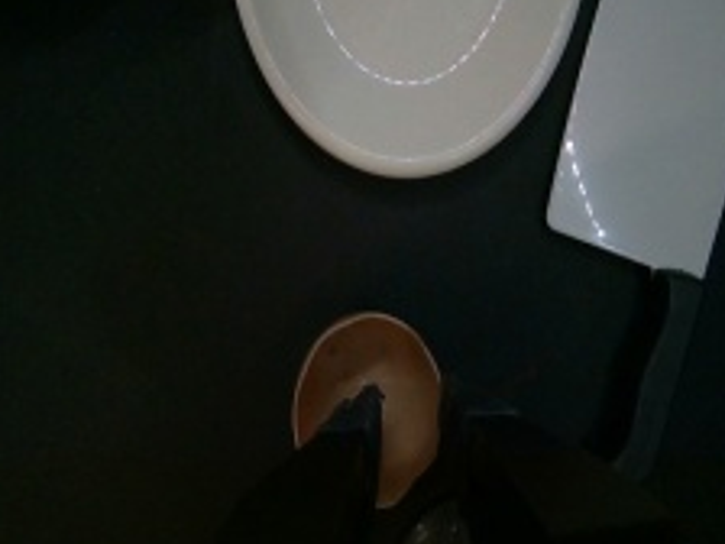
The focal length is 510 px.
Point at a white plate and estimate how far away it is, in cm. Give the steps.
Position in the image: (412, 50)
Edge pixels: (257, 55), (558, 55)
Apparent size = 558 - 257 = 301 px
Physical size ~ 8.9 cm
Distance from the camera = focal length * physical size / apparent size = 510 * 8.9 / 301 = 15.1 cm
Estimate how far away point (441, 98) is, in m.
0.15
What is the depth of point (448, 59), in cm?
15.3
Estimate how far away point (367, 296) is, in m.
0.17
